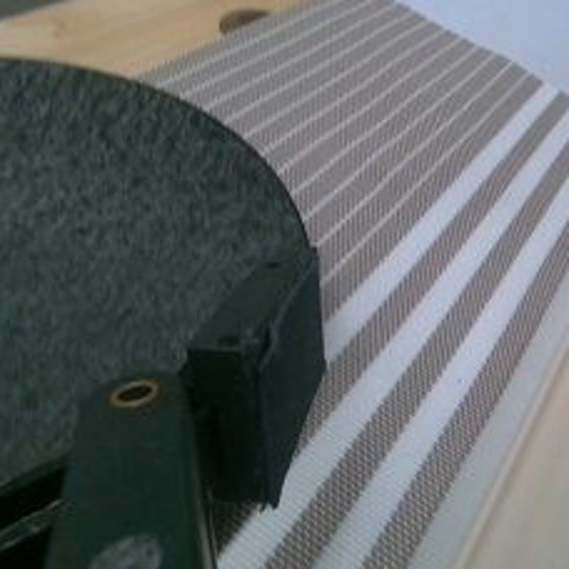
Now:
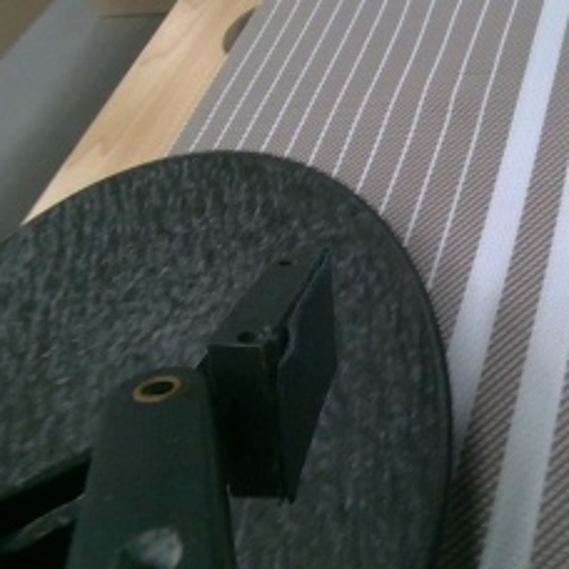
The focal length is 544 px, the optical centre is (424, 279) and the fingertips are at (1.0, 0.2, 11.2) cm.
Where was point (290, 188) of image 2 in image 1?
[240, 167]
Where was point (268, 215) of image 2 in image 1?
[209, 177]
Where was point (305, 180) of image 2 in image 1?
[256, 170]
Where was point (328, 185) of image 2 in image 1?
[273, 181]
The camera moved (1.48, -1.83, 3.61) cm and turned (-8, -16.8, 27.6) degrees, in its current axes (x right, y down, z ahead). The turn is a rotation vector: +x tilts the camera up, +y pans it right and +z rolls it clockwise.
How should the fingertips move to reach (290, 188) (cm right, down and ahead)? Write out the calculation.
Match in image 1: (240, 167)
Lens distortion: small
Corrected for the turn = (240, 167) rotated by (8, 16.8, -27.6) degrees = (351, 157)
Parallax in x = 351 - 290 = 61 px
Pixels from centre = 351 - 424 = -73 px
Depth = (focal length * move right - pixels from centre * move ahead) / parallax = (544 * 1.48 - (-73) * 3.61) / 61 = (805.12 - (-263.53)) / 61 = 1068.65 / 61 = 17.5 cm
Right of the camera = (x - centre x) * depth / focal length = (290 - 424) * 17.5 / 544 = -4.3 cm
Down from the camera = (y - centre y) * depth / focal length = (188 - 279) * 17.5 / 544 = -2.9 cm
Offset = (right, down, depth) - fingertips = (-4.3, -2.9, 17.5) - (1.0, 0.2, 11.2) = (-5.3, -3.1, 6.3) cm
Between the fingers? no
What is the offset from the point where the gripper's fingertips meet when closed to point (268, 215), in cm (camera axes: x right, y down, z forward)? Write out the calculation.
Match in image 1: (209, 177)
Lens distortion: small
Corrected for the turn = (209, 177) rotated by (8, 16.8, -27.6) degrees = (332, 180)
Parallax in x = 332 - 268 = 64 px
Pixels from centre = 332 - 424 = -92 px
Depth = (focal length * move right - pixels from centre * move ahead) / parallax = (544 * 1.48 - (-92) * 3.61) / 64 = (805.12 - (-332.12)) / 64 = 1137.24 / 64 = 17.8 cm
Right of the camera = (x - centre x) * depth / focal length = (268 - 424) * 17.8 / 544 = -5.1 cm
Down from the camera = (y - centre y) * depth / focal length = (215 - 279) * 17.8 / 544 = -2.1 cm
Offset = (right, down, depth) - fingertips = (-5.1, -2.1, 17.8) - (1.0, 0.2, 11.2) = (-6.1, -2.3, 6.6) cm
Between the fingers? no
